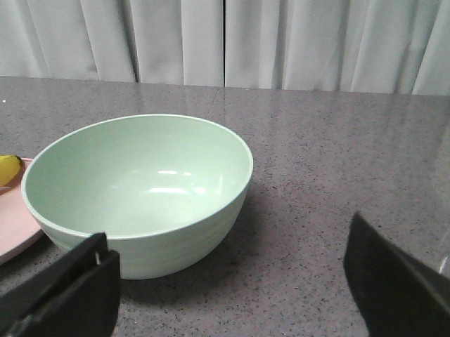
Pushed sideways the long way to the frame's border, which border does the bowl near (157, 182) hit, left or right?
Answer: Right.
Pushing the banana near (13, 161) rightward: does that bring it nearer the image centre?
Answer: Yes.
If one arm comes in from the left edge of the photo and another from the right, which arm is farther from the bowl near (157, 182), left or right?
Answer: Right.
If the banana near (13, 161) were pushed to the left in the image, would it end up nearer the photo's centre?
Answer: No.
